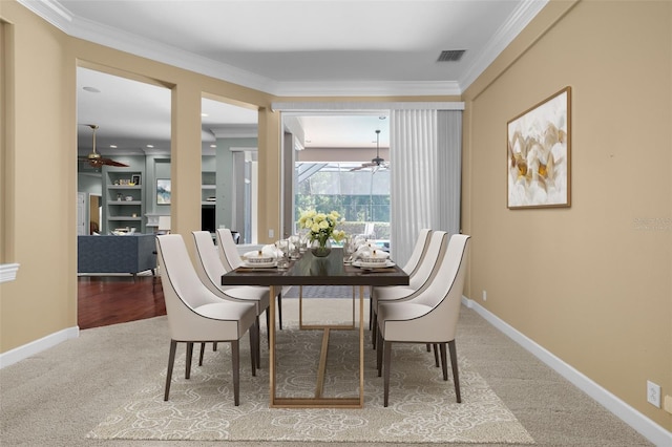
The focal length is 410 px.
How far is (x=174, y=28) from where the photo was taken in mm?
3811

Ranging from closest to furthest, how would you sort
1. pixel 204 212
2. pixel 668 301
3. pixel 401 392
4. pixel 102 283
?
pixel 668 301 → pixel 401 392 → pixel 102 283 → pixel 204 212

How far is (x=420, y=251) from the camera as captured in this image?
3.63 metres

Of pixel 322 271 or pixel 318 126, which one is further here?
pixel 318 126

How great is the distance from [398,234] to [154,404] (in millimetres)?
3617

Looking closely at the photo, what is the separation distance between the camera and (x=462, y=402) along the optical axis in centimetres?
229

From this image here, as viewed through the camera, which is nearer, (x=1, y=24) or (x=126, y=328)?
(x=1, y=24)

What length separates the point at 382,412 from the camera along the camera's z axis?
217cm

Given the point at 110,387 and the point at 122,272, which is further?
the point at 122,272

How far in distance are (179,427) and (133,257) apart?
201 inches

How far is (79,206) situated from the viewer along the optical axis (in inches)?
437

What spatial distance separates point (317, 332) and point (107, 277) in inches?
196

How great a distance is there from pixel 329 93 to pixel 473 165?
1995 millimetres

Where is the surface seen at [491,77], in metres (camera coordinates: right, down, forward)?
(1.53, -1.44, 4.07)

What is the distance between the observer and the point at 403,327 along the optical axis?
2.28 metres

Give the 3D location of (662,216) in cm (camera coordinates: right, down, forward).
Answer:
(150, -3, 191)

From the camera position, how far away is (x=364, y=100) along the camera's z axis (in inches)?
208

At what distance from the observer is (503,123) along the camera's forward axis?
3844mm

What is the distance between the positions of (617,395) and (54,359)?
3.68 meters

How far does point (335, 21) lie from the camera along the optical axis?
361 centimetres

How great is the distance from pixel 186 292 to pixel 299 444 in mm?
1199

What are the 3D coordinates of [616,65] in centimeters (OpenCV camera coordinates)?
(151, -85, 223)

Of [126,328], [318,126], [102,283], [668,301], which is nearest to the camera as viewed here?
[668,301]
